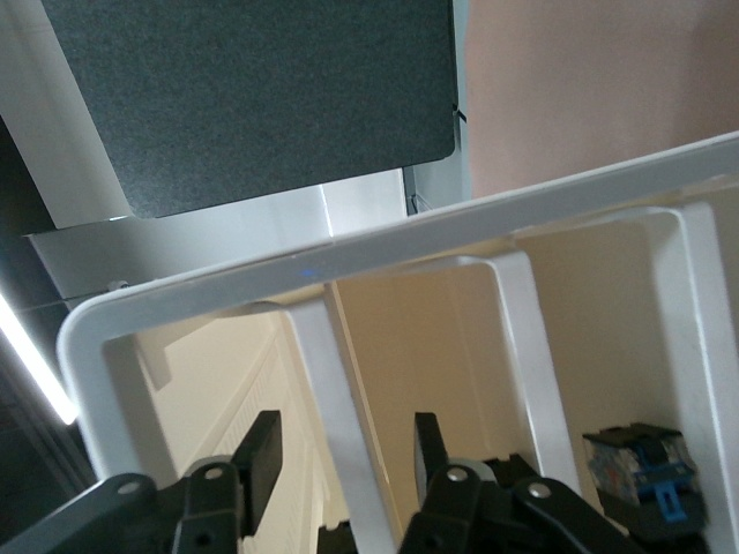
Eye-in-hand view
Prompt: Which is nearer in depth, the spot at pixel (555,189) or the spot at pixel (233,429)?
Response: The spot at pixel (555,189)

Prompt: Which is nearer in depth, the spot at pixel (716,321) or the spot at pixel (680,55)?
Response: The spot at pixel (716,321)

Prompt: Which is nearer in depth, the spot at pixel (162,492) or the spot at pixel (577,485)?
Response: The spot at pixel (162,492)

